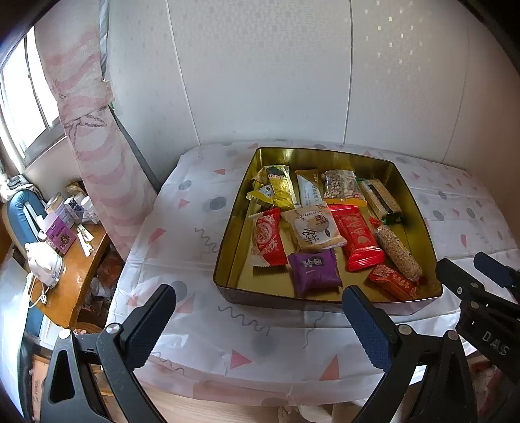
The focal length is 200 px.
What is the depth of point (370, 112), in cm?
39.2
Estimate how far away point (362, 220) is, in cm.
27.9
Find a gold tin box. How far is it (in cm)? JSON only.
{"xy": [325, 154], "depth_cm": 35.2}
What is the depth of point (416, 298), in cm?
18.5
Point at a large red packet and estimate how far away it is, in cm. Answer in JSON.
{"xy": [357, 235], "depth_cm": 25.6}
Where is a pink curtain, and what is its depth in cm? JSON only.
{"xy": [98, 156], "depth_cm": 28.3}
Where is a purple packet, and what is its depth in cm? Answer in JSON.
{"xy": [313, 269], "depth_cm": 21.8}
